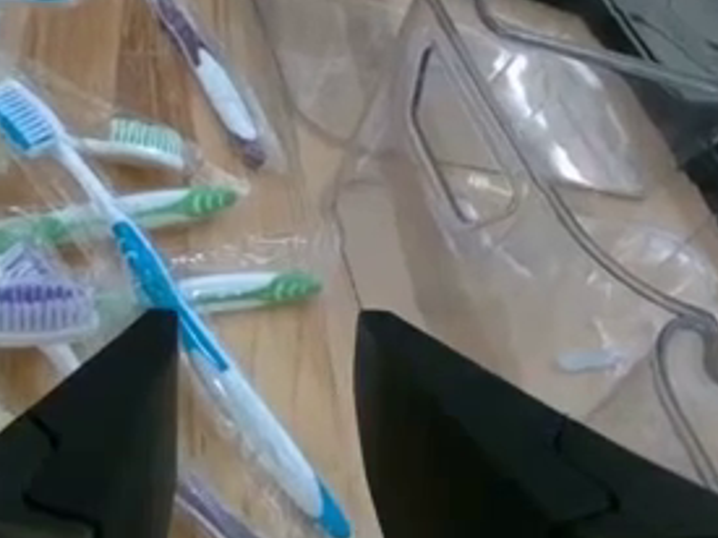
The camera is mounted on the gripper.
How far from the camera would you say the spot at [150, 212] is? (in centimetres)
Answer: Depth: 30.3 cm.
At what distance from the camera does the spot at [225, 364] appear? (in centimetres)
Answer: Looks like 26.5 cm.
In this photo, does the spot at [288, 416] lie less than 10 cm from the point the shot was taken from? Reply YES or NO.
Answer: NO
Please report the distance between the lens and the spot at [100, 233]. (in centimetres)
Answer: Close to 27.2 cm.
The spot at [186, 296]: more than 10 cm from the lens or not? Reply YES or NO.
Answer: YES
